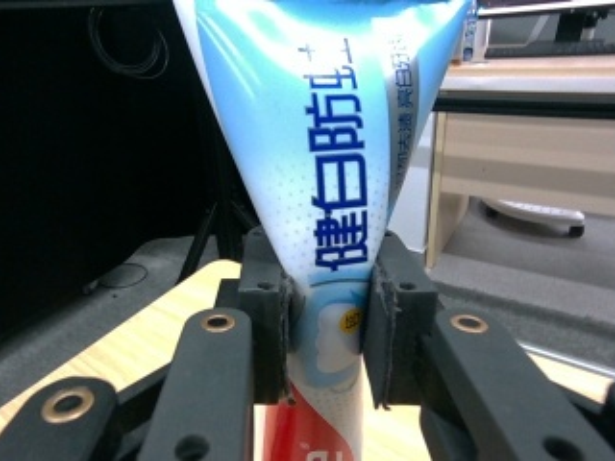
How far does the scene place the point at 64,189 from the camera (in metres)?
1.302

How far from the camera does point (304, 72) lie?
0.074 m

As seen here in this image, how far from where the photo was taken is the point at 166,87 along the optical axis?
150.1cm

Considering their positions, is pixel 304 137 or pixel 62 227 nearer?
pixel 304 137

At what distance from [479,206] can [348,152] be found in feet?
7.173

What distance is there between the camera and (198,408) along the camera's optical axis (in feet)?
0.172

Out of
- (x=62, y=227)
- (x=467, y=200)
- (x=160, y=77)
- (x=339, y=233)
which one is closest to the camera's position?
(x=339, y=233)

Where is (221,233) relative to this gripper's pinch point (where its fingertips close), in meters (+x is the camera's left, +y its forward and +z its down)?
(0.346, 1.542, 0.003)

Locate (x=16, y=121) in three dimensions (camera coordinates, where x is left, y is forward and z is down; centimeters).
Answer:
(82.1, 111.8, -30.7)

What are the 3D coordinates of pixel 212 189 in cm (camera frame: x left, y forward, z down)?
(36.6, 158.0, -15.8)

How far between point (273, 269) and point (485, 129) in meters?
1.423

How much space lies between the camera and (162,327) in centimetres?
49.5

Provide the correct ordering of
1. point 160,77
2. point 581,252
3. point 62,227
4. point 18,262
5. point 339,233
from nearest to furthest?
point 339,233, point 18,262, point 62,227, point 160,77, point 581,252

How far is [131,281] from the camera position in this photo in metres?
1.691

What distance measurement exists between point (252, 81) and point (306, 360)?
58 mm

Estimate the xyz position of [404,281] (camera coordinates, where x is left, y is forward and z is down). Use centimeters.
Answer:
(-1.8, 7.9, 0.9)

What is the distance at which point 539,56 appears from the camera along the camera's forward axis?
1387 millimetres

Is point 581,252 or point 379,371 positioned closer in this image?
point 379,371

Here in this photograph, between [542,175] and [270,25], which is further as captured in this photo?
[542,175]

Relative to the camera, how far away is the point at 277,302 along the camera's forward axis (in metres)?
0.076

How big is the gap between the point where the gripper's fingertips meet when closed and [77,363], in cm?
44.3

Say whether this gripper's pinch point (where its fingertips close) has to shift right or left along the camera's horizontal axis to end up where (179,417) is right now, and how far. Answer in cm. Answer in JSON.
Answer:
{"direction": "left", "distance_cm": 1.8}

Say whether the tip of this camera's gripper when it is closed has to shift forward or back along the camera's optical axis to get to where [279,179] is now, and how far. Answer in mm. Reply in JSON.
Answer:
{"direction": "back", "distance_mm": 34}

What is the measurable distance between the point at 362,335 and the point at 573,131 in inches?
54.69

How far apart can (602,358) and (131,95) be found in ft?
5.457

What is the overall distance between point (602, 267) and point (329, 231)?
1854mm

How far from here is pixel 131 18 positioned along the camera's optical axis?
1300 mm
